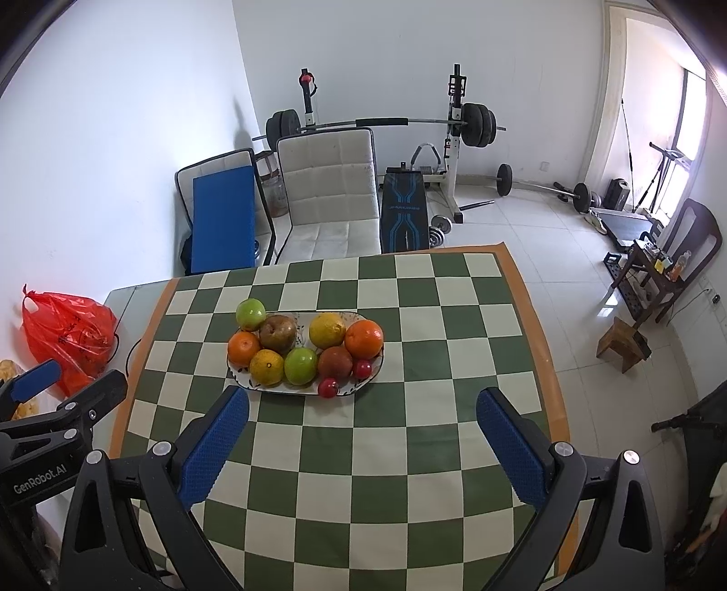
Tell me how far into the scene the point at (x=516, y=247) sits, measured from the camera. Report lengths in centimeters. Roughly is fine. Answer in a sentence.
The range from the camera to the point at (x=516, y=247) is 167 centimeters.
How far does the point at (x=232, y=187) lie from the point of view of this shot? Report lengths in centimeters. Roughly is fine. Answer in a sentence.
The camera sees the point at (x=232, y=187) at a depth of 99 centimeters.
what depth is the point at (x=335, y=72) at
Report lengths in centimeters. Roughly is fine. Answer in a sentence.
The estimated depth of the point at (x=335, y=72) from the camera is 148 centimeters.
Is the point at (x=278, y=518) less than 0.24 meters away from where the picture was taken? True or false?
False
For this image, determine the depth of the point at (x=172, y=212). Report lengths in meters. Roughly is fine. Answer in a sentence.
From where the picture was taken, the point at (x=172, y=212) is about 1.01 meters away.
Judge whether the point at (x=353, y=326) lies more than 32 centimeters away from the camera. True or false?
True
